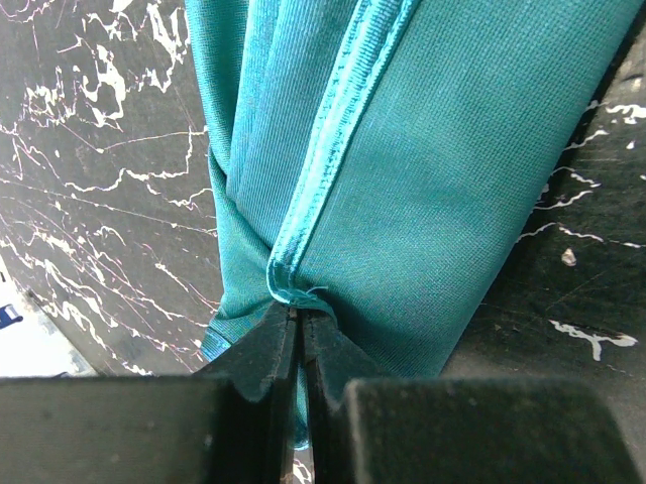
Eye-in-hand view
- distance camera the cloth at (413, 150)
Roughly is fine.
- 9cm.
- Depth of the spot at (560, 369) from the viewer? Roughly is fine.
- 11cm.
- Seen from the camera, which is farther off, the spot at (256, 236) or the spot at (353, 104)?
- The spot at (256, 236).
- Kindly provide the distance between the spot at (353, 104) and the spot at (92, 135). Roughly is fine.
- 18cm.
- Assess if the spot at (595, 175) is at a larger distance from the camera than the spot at (216, 251).
- No.
- Estimate depth: the spot at (92, 135). Roughly is fine.
- 22cm.
- camera to the spot at (33, 76) distance pls
Roughly is fine.
- 24cm.
